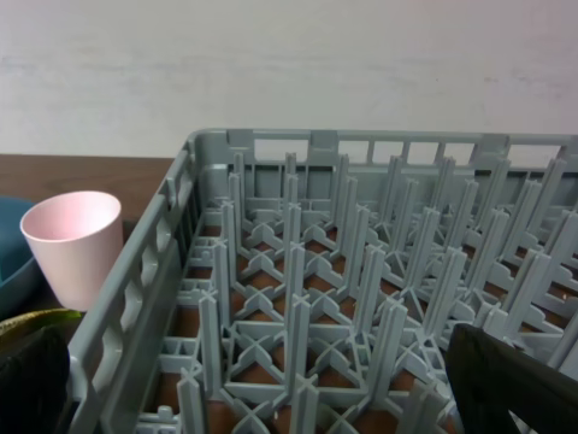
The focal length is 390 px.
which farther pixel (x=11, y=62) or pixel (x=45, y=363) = pixel (x=11, y=62)
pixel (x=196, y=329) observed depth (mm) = 307
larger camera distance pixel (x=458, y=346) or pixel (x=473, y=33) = pixel (x=473, y=33)
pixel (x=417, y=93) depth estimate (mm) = 561
